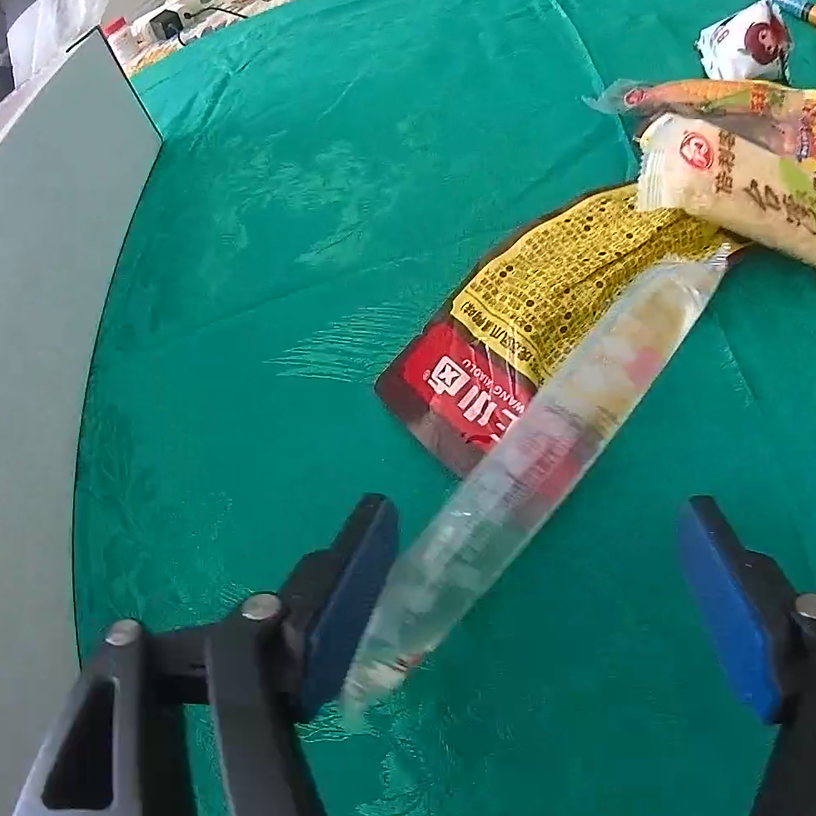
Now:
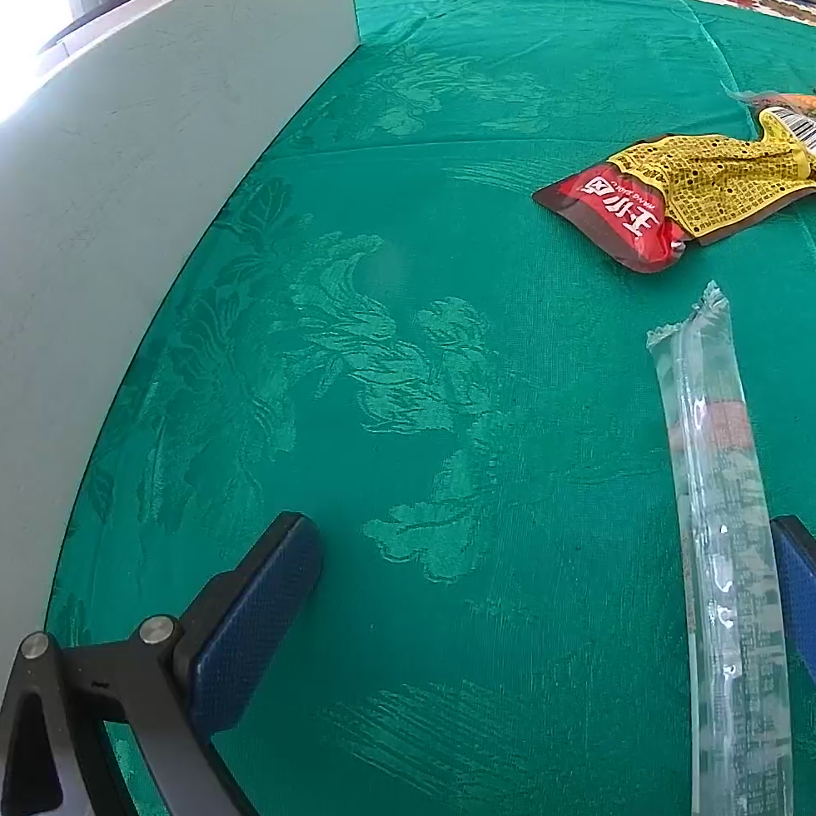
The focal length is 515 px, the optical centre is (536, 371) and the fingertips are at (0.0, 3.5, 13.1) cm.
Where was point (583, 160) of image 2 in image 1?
[421, 300]
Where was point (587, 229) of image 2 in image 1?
[448, 458]
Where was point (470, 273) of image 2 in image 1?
[329, 538]
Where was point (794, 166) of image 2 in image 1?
[696, 230]
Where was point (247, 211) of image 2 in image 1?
[99, 465]
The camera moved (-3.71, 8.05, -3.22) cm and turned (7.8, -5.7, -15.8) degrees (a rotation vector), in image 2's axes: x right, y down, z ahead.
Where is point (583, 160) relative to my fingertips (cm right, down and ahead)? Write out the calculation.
Same point in image 1: (421, 300)
Lens distortion: small
Corrected for the turn = (421, 300) rotated by (-7.8, 5.7, 15.8) degrees = (488, 349)
Disparity in y = 349 - 160 = 189 px
Pixels from centre = 349 - 371 = -22 px
Depth = (focal length * move down - pixels from centre * move ahead) / disparity = (515 * 8.05 - (-22) * (-3.22)) / 189 = (4145.75 - 70.84) / 189 = 4074.91 / 189 = 21.6 cm
Right of the camera ≈ 2.1 cm
Down from the camera ≈ -9.5 cm
Offset = (right, down, depth) - fingertips = (2.1, -9.5, 21.6) - (0.0, 3.5, 13.1) = (2.1, -13.0, 8.5) cm
Between the fingers? no
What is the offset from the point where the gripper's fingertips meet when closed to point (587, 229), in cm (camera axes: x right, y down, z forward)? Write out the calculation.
Same point in image 1: (448, 458)
Lens distortion: small
Corrected for the turn = (448, 458) rotated by (-7.8, 5.7, 15.8) degrees = (467, 509)
Disparity in y = 509 - 229 = 280 px
Pixels from centre = 509 - 371 = 138 px
Depth = (focal length * move down - pixels from centre * move ahead) / disparity = (515 * 8.05 - 138 * (-3.22)) / 280 = (4145.75 - (-444.36)) / 280 = 4590.11 / 280 = 16.4 cm
Right of the camera ≈ 1.7 cm
Down from the camera ≈ -4.7 cm
Offset = (right, down, depth) - fingertips = (1.7, -4.7, 16.4) - (0.0, 3.5, 13.1) = (1.7, -8.2, 3.3) cm
Between the fingers? no
